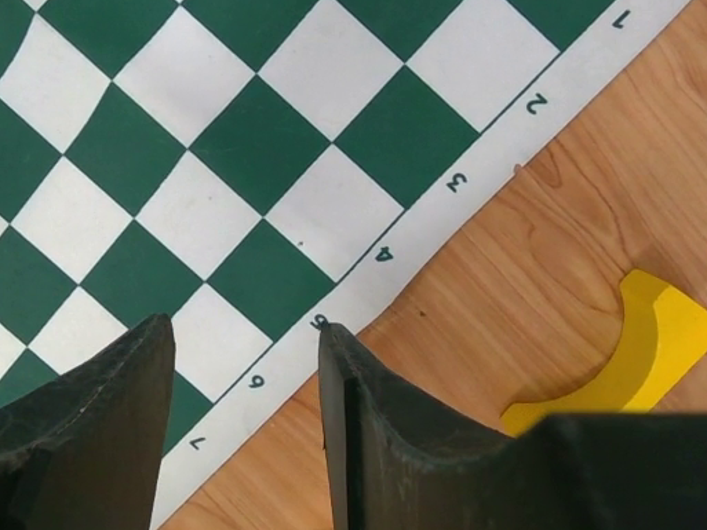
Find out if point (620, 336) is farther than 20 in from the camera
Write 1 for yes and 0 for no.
0
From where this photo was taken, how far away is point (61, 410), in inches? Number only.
3.2
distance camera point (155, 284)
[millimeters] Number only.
226
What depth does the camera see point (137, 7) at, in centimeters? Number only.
20.4
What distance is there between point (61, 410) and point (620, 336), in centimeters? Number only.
20.9
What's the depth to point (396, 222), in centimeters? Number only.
22.3
